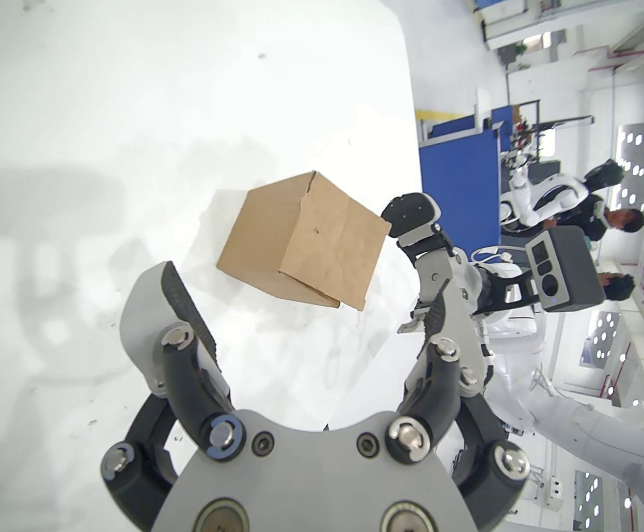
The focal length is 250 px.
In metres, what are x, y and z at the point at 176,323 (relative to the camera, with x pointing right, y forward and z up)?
(-0.047, 0.078, -0.019)

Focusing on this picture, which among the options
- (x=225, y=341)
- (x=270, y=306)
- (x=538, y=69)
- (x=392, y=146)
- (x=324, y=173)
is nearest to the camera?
(x=225, y=341)

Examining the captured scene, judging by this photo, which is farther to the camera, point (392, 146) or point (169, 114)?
point (392, 146)

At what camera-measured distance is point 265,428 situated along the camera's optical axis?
59 mm

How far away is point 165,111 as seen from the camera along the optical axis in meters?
0.171

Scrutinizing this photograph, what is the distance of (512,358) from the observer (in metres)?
0.344

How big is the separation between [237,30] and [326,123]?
0.134 metres

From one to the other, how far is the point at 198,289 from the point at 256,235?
6.7 centimetres

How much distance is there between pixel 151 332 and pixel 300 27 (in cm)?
35.2

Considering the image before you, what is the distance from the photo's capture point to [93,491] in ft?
0.456

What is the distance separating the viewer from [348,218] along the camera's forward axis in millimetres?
193

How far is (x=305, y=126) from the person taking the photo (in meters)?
0.287

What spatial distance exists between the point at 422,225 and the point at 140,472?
0.869ft

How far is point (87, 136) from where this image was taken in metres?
0.137

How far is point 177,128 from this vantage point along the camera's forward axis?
7.03 inches

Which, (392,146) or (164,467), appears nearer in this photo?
(164,467)

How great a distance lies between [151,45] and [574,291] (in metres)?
0.354

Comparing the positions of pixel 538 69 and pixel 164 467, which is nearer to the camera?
pixel 164 467

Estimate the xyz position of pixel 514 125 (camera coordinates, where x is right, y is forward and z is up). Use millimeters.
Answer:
(1808, 2278, 1318)

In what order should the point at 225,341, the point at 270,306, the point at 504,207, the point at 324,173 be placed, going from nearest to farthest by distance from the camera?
the point at 225,341, the point at 270,306, the point at 324,173, the point at 504,207

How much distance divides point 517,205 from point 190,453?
2416mm

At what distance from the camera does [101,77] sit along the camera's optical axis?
5.50 inches

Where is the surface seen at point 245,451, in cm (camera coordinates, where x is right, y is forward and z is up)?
(-1.8, 5.4, -4.3)
